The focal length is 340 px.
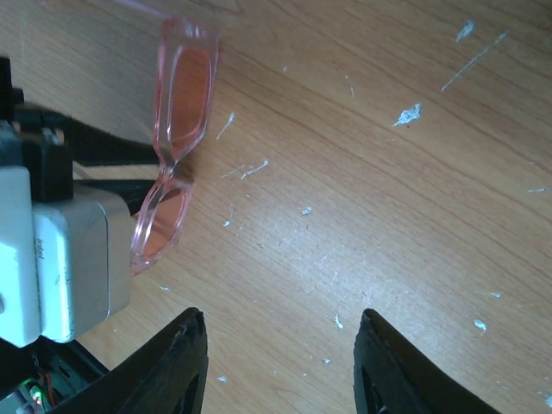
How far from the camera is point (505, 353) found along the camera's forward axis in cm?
16.5

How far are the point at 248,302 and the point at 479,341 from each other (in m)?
0.132

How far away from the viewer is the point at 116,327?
0.292 meters

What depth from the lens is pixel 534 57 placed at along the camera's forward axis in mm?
130

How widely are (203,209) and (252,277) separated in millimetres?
54

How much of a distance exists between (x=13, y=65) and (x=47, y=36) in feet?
0.152

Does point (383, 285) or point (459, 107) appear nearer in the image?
point (459, 107)

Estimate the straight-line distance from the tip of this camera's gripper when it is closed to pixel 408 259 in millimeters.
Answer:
101

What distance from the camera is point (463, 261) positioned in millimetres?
161

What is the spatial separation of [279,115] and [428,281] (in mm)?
115

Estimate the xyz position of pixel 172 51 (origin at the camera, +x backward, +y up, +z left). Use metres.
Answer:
(-0.193, 0.089, 0.060)

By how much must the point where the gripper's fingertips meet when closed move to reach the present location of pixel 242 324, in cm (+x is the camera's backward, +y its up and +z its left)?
(-13.5, -4.9, 2.4)

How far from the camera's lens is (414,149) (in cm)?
15.6

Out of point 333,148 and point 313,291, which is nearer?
point 333,148

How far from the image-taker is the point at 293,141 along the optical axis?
0.179 metres

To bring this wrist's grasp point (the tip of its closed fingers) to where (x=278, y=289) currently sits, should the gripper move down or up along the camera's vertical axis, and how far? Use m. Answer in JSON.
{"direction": "down", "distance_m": 0.020}

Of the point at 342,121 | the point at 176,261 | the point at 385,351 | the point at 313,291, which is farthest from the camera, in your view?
the point at 176,261

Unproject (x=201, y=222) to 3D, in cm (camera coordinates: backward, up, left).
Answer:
(-22.0, -1.1, 4.8)

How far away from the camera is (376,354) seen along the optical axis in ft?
0.251

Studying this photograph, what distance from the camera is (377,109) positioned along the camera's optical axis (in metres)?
0.158

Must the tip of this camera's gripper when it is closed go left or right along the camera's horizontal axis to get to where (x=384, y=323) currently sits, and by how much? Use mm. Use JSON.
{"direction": "right", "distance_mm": 25}

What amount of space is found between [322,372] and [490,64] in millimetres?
191

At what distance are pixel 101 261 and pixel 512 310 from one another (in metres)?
0.177

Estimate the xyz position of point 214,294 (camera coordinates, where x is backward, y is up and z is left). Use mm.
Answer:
(-233, -62, 42)

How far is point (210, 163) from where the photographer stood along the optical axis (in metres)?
0.204

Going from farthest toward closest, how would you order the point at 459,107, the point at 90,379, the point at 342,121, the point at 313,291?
the point at 90,379, the point at 313,291, the point at 342,121, the point at 459,107

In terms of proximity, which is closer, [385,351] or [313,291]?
[385,351]
